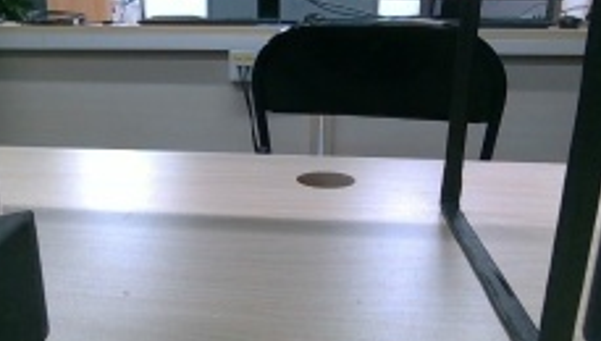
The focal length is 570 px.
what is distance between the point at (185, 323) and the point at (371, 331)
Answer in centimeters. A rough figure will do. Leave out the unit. 9
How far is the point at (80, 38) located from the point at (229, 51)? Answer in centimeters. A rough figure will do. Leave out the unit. 43
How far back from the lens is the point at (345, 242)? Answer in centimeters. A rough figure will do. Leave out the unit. 37
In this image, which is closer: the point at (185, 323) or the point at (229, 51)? point at (185, 323)
